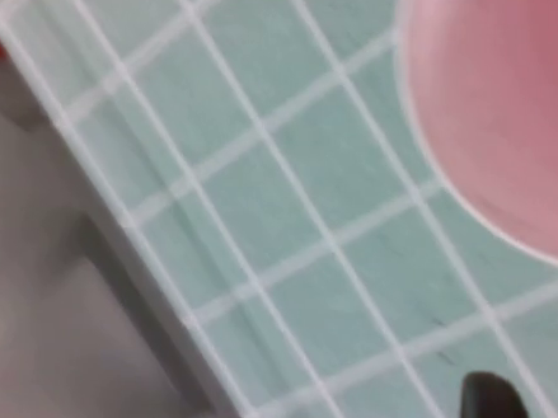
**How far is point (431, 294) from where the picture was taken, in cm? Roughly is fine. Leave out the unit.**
28

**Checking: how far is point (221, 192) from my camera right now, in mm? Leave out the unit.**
307

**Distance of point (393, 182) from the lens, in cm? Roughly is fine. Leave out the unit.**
27

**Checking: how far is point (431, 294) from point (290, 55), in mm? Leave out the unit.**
100

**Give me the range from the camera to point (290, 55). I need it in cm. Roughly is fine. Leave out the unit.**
27

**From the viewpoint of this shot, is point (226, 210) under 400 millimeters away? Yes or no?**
Yes

